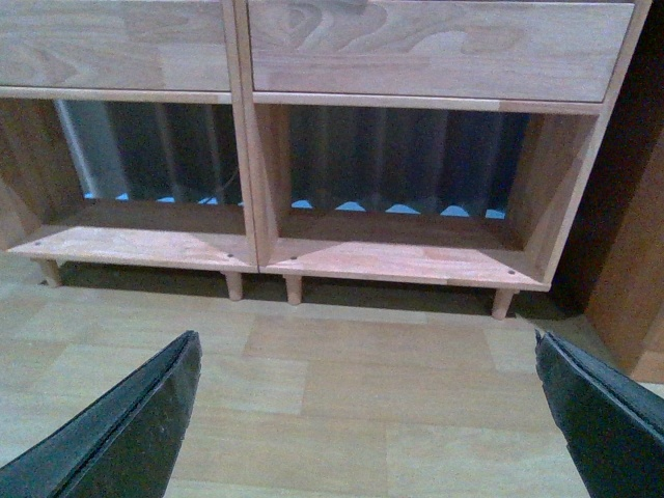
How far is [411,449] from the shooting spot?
25.36 inches

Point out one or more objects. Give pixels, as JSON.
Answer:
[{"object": "darker orange-brown cabinet", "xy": [634, 259]}]

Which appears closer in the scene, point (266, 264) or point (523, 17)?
point (523, 17)

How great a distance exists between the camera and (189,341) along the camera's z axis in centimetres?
9.6

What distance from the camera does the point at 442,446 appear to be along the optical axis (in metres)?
0.648

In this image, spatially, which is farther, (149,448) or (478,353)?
(478,353)

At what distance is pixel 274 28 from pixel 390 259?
50.5cm

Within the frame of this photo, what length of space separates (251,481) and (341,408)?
0.606 ft

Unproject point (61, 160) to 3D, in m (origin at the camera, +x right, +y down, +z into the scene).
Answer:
(-0.658, -0.228, 0.995)

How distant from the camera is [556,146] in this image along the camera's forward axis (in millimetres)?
769

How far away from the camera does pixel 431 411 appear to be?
702 millimetres

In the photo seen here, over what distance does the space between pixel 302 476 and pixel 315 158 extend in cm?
68.8

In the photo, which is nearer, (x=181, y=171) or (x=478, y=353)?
(x=478, y=353)

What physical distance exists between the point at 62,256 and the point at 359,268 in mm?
659

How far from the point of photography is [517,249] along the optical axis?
0.938 meters

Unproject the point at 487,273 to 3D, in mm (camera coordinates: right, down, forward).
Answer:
(325, 41, 866)

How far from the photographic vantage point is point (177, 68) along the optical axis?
66.0cm

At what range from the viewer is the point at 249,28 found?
0.627 metres
